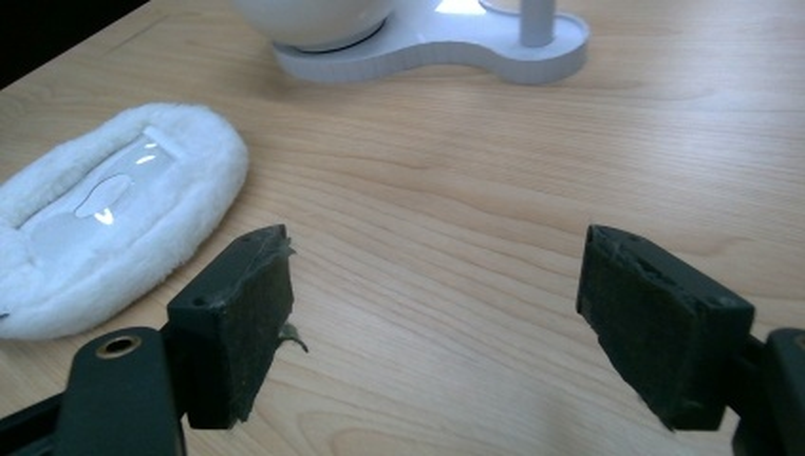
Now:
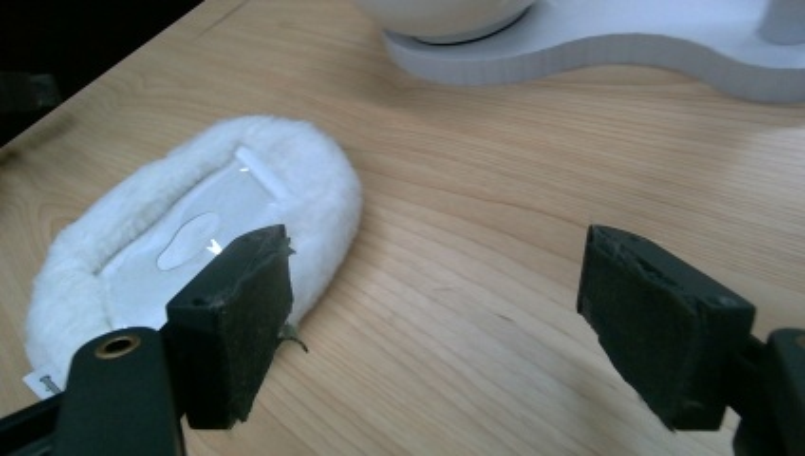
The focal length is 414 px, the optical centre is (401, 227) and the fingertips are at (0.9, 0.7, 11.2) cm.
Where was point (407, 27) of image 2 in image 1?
[291, 39]
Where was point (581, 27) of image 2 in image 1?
[414, 37]
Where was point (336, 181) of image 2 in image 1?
[226, 144]
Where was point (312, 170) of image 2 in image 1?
[207, 137]
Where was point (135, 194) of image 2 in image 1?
[53, 164]
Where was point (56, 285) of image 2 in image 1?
out of view
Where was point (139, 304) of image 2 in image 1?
[58, 244]
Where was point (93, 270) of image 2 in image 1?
[14, 225]
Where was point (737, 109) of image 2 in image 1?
[511, 89]
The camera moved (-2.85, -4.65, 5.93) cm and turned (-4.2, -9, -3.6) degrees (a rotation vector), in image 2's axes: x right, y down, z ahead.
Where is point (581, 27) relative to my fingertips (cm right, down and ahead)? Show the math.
Match in image 1: (414, 37)
Lens distortion: small
With the camera's turn undone = (414, 37) rotated by (4.2, 9, 3.6) degrees = (495, -2)
Disparity in x = 495 − 581 = -86 px
Pixels from centre = 495 − 401 = 94 px
Depth = (focal length × move right − pixels from centre × move ahead) ÷ disparity = (414 × (-2.85) − 94 × 5.93) ÷ (-86) = (-1179.9 − 557.42) ÷ (-86) = -1737.32 ÷ (-86) = 20.2 cm
Right of the camera ≈ 8.9 cm
Down from the camera ≈ -9.9 cm
Offset = (right, down, depth) − fingertips = (8.9, -9.9, 20.2) − (0.9, 0.7, 11.2) = (8.0, -10.6, 9.0) cm
Would the fingertips close on that exact spot? no
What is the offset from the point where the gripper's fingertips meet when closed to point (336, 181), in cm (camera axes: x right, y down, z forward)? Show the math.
Match in image 1: (226, 144)
Lens distortion: small
With the camera's turn undone = (226, 144) rotated by (4.2, 9, 3.6) degrees = (302, 108)
Disparity in y = 108 − 181 = -73 px
Pixels from centre = 108 − 227 = -119 px
Depth = (focal length × move down − pixels from centre × move ahead) ÷ disparity = (414 × (-4.65) − (-119) × 5.93) ÷ (-73) = (-1925.1 − (-705.67)) ÷ (-73) = -1219.43 ÷ (-73) = 16.7 cm
Right of the camera = (x − centre x) × depth ÷ focal length = (336 − 401) × 16.7 ÷ 414 = -2.6 cm
Down from the camera = (y − centre y) × depth ÷ focal length = (181 − 227) × 16.7 ÷ 414 = -1.9 cm
Offset = (right, down, depth) − fingertips = (-2.6, -1.9, 16.7) − (0.9, 0.7, 11.2) = (-3.5, -2.6, 5.5) cm
Would the fingertips close on that exact spot? no
